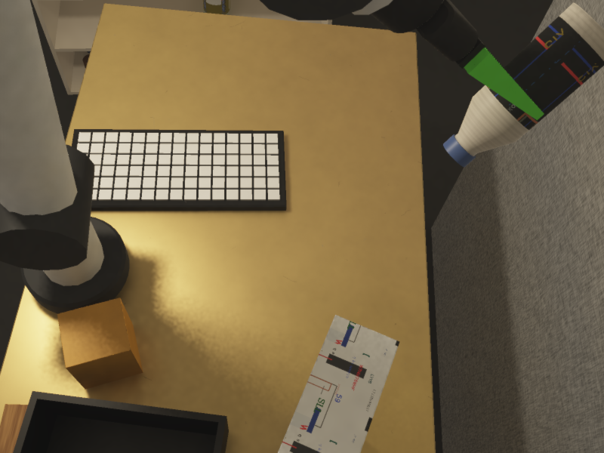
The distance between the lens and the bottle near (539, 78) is 53.6 cm.
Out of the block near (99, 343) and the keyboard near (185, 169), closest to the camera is the block.
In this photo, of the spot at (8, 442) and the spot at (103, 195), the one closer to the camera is the spot at (8, 442).
